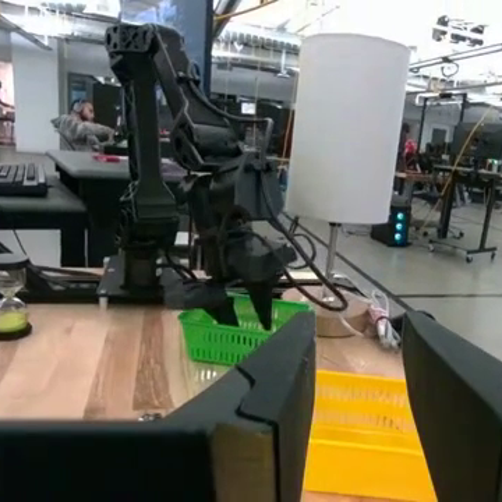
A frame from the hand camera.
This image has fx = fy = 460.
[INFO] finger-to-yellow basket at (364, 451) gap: 27.5 cm
